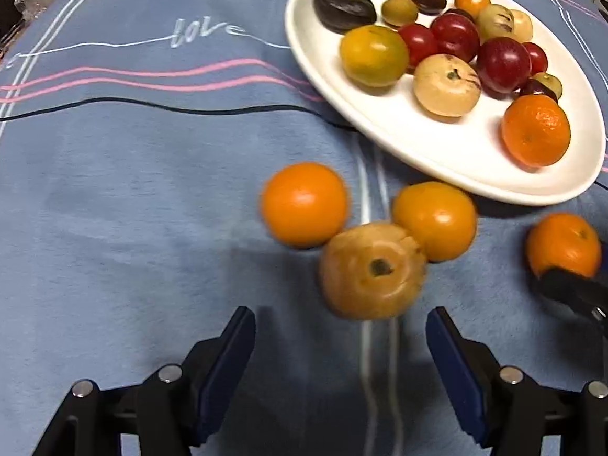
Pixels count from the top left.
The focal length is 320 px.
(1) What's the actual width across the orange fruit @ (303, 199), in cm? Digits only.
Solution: 3.8
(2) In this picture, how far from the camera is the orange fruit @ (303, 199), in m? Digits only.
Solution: 0.131
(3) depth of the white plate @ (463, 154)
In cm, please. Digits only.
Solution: 17.8
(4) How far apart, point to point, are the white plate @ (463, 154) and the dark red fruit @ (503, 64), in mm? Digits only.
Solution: 75
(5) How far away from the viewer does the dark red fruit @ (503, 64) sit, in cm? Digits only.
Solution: 17.5
